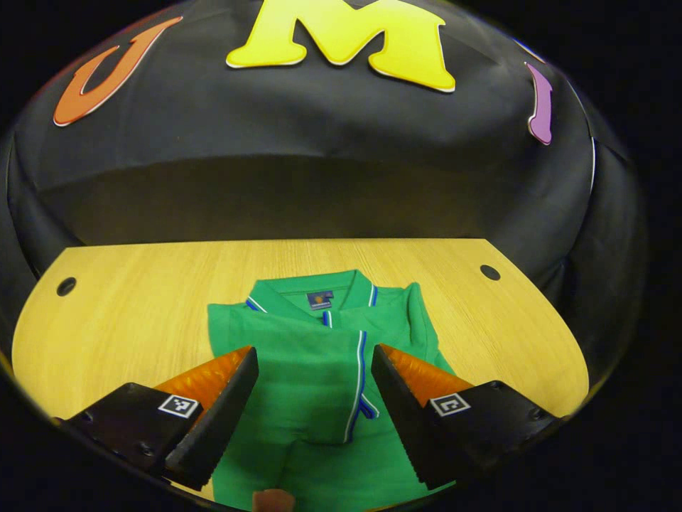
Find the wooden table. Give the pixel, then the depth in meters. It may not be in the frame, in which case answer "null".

x=136, y=319, 0.192 m

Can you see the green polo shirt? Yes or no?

yes

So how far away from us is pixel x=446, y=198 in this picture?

0.384 m

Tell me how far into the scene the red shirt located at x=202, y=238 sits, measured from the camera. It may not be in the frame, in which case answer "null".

null

